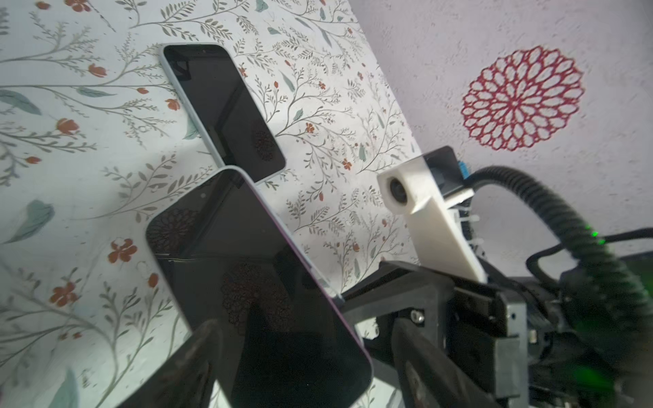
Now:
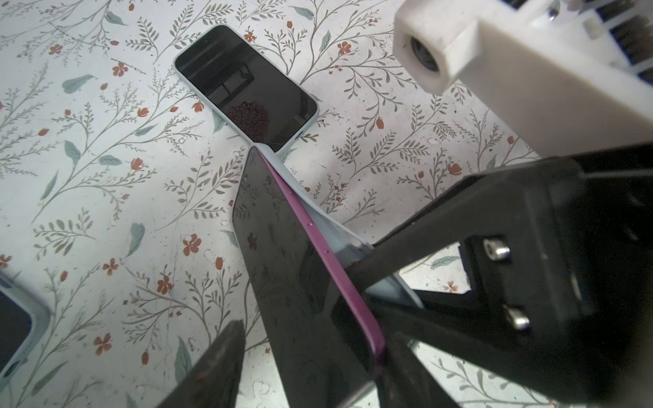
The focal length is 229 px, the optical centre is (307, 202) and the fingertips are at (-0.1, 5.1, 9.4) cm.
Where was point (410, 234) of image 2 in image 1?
[376, 297]
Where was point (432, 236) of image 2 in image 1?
[389, 302]
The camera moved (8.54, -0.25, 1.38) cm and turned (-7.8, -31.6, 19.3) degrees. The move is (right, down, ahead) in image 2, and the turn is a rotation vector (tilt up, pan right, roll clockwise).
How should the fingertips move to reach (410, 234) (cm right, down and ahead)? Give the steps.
In image 1: (376, 297)
Lens distortion: small
With the camera's turn undone = (376, 297) rotated by (7.8, 31.6, -19.3) degrees = (594, 231)
Disparity in x = 594 - 410 = 184 px
Pixels from centre = 594 - 307 = 287 px
Depth = (focal length * move right - pixels from centre * move ahead) / disparity = (229 * 8.54 - 287 * 1.38) / 184 = (1955.66 - 396.06) / 184 = 1559.6 / 184 = 8.5 cm
Right of the camera = (x - centre x) * depth / focal length = (410 - 307) * 8.5 / 229 = 3.8 cm
Down from the camera = (y - centre y) * depth / focal length = (234 - 202) * 8.5 / 229 = 1.2 cm
From the fingertips = (right, down, depth) - fingertips = (3.8, 1.2, 8.5) - (-0.1, 5.1, 9.4) = (3.9, -3.9, -0.9) cm
Between the fingers? no
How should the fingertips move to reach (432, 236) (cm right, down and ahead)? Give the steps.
In image 1: (389, 302)
Lens distortion: small
With the camera's turn undone = (389, 302) rotated by (7.8, 31.6, -19.3) degrees = (625, 234)
Disparity in x = 625 - 432 = 193 px
Pixels from centre = 625 - 307 = 318 px
Depth = (focal length * move right - pixels from centre * move ahead) / disparity = (229 * 8.54 - 318 * 1.38) / 193 = (1955.66 - 438.84) / 193 = 1516.82 / 193 = 7.9 cm
Right of the camera = (x - centre x) * depth / focal length = (432 - 307) * 7.9 / 229 = 4.3 cm
Down from the camera = (y - centre y) * depth / focal length = (236 - 202) * 7.9 / 229 = 1.2 cm
From the fingertips = (right, down, depth) - fingertips = (4.3, 1.2, 7.9) - (-0.1, 5.1, 9.4) = (4.4, -3.9, -1.5) cm
Between the fingers? no
